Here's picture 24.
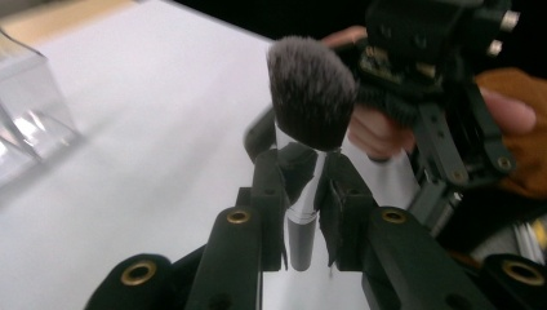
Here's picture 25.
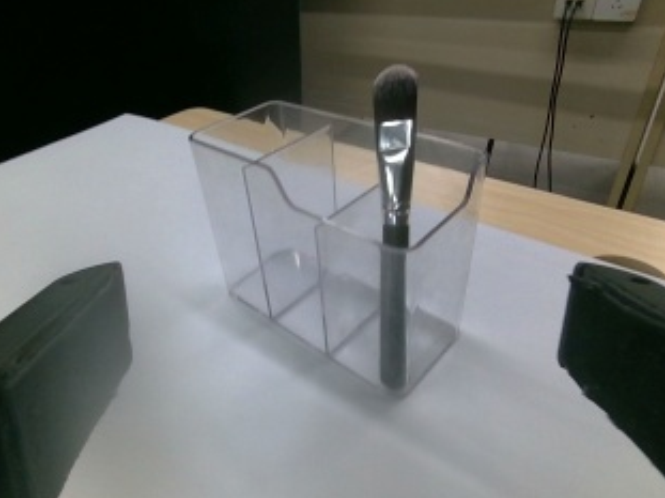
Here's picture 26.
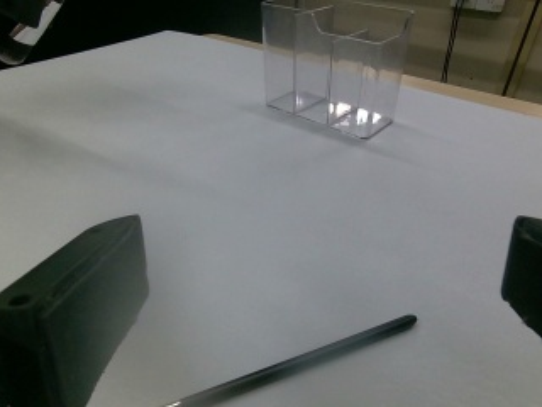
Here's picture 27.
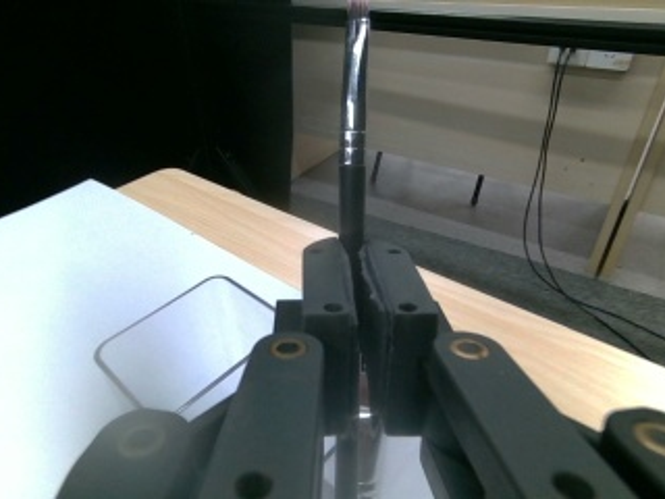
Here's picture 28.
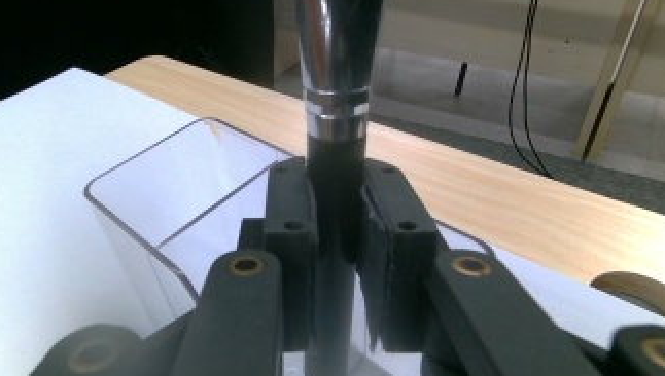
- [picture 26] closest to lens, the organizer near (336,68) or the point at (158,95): organizer near (336,68)
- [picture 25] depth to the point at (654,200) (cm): 154.3
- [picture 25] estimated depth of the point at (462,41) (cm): 131.5
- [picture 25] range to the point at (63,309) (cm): 6.8
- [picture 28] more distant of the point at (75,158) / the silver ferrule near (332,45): point at (75,158)
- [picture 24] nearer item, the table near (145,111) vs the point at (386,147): point at (386,147)
